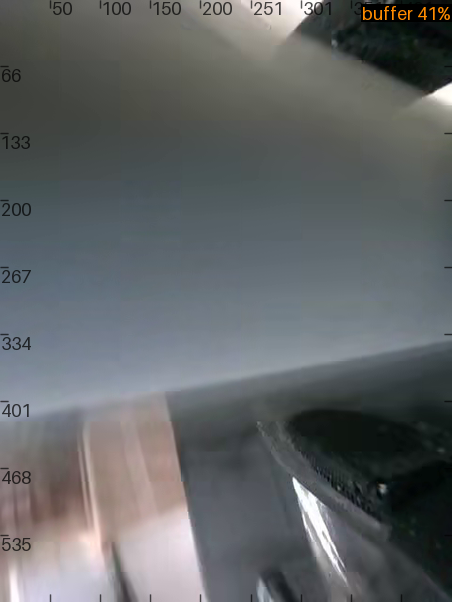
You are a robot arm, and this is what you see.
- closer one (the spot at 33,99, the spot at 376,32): The spot at 33,99.
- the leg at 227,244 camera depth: 5 cm.
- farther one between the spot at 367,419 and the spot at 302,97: The spot at 367,419.
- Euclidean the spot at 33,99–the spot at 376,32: 5 cm.
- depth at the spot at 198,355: 5 cm.
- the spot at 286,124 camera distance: 5 cm.
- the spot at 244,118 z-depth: 5 cm.
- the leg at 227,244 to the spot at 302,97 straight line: 3 cm.
